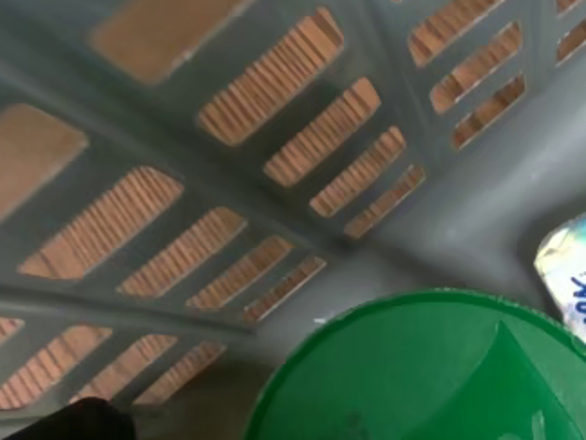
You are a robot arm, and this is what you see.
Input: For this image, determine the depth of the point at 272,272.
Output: 147 mm
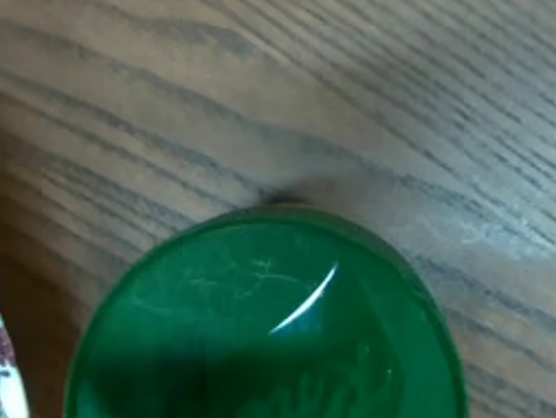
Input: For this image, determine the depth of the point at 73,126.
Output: 208 mm
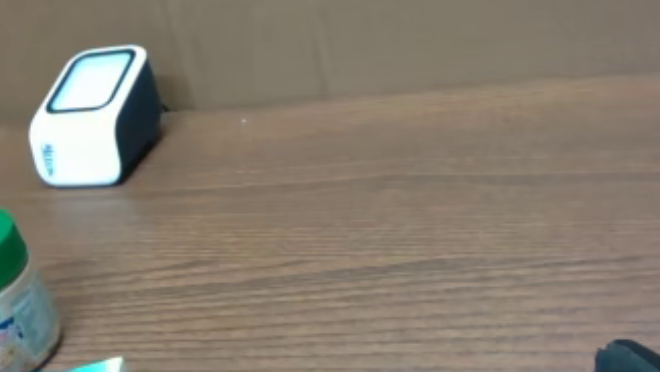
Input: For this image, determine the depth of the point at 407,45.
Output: 610 mm
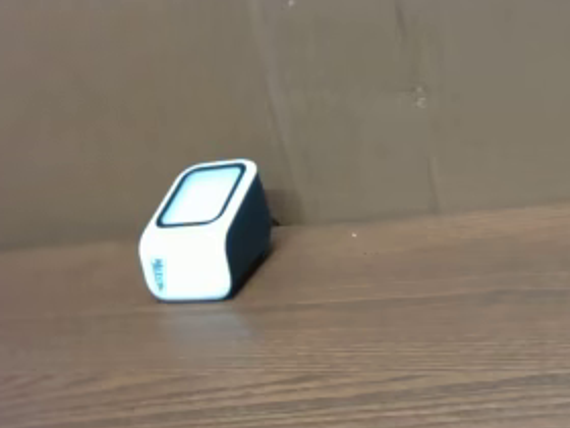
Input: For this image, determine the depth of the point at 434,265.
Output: 540 mm
